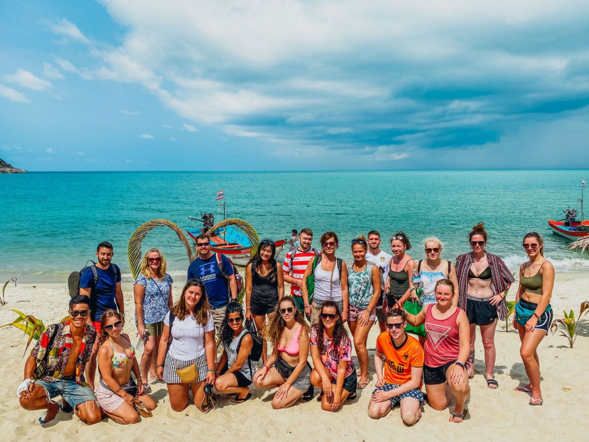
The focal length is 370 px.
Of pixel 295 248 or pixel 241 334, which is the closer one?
pixel 241 334

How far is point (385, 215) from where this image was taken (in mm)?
43219

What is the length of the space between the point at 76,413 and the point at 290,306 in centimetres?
276

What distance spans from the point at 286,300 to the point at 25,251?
71.6 feet

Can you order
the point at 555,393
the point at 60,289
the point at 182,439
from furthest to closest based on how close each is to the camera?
1. the point at 60,289
2. the point at 555,393
3. the point at 182,439

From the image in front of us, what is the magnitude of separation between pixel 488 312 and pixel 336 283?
2017mm

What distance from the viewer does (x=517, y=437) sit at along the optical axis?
13.0ft

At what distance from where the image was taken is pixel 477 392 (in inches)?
193

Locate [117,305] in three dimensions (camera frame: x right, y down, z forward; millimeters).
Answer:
(-2506, 1199, 5305)

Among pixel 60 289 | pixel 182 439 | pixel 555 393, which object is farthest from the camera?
pixel 60 289

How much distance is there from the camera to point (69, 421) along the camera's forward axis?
4.34 meters

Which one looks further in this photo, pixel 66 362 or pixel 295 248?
pixel 295 248

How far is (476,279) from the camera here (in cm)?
498

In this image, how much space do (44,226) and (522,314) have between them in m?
37.0

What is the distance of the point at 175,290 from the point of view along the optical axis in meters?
11.6

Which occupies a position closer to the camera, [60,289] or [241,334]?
[241,334]

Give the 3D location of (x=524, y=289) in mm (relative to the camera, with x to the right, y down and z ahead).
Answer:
(2900, 865, 4727)

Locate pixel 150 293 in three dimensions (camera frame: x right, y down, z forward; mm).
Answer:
(-1933, 968, 5020)

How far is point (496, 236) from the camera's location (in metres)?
26.8

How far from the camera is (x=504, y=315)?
496cm

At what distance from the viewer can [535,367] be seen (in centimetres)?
447

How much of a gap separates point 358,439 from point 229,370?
1.74m

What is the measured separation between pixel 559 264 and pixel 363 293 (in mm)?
16006
